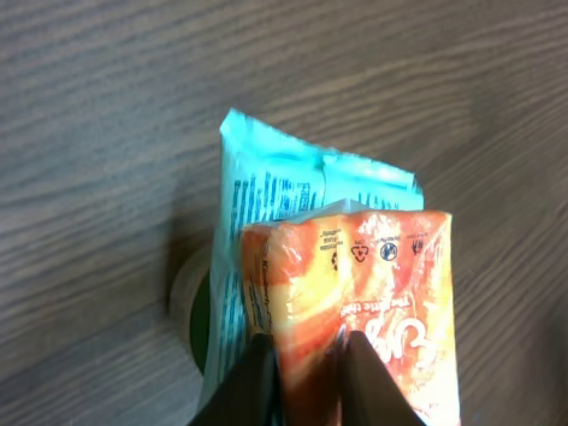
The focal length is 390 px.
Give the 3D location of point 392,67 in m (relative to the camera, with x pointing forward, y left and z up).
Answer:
(0.267, -0.075, 0.100)

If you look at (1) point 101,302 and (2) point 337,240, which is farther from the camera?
(1) point 101,302

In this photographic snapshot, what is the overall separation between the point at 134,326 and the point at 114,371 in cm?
2.2

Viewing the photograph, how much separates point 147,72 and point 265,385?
182mm

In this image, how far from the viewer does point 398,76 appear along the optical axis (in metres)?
0.268

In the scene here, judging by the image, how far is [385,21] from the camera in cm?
26.7

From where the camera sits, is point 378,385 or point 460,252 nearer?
point 378,385

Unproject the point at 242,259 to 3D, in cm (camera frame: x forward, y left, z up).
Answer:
(10.6, 1.1, -1.2)

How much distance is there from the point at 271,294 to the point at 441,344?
50mm

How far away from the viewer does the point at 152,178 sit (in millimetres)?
202

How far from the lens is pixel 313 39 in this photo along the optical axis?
24.4 cm

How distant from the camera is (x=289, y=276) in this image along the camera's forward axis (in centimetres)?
8.6

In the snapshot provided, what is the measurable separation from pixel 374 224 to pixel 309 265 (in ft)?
0.068

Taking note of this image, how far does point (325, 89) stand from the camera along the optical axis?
0.244m

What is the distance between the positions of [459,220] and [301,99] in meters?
0.146

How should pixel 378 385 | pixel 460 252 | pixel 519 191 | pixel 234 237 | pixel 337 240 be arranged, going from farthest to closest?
1. pixel 519 191
2. pixel 460 252
3. pixel 234 237
4. pixel 337 240
5. pixel 378 385

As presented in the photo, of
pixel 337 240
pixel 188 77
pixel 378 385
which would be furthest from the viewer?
pixel 188 77

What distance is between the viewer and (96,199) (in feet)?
0.629

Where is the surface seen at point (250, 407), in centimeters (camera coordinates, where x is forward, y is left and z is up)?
(6.2, 0.5, -3.1)

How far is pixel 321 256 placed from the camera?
3.52 inches

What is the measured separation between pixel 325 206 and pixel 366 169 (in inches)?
1.05

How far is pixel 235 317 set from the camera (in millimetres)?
110

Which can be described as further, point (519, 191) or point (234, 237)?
point (519, 191)
